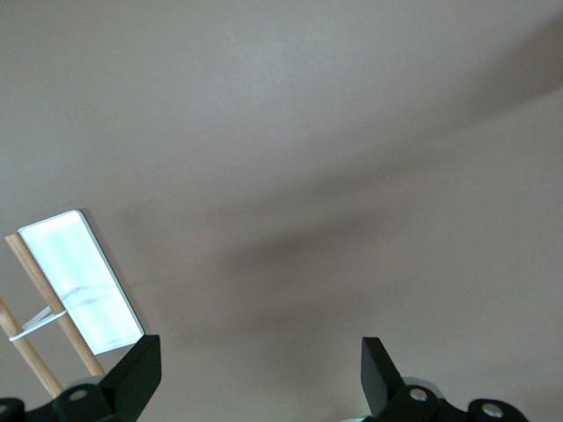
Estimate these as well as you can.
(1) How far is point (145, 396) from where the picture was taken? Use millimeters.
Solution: approx. 135 mm
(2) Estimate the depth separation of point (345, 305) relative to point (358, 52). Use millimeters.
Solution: approx. 108 mm
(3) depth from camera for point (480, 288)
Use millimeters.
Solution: approx. 535 mm
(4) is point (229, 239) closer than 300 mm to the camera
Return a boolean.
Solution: false
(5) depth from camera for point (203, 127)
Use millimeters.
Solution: approx. 472 mm
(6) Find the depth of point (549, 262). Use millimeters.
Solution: approx. 520 mm
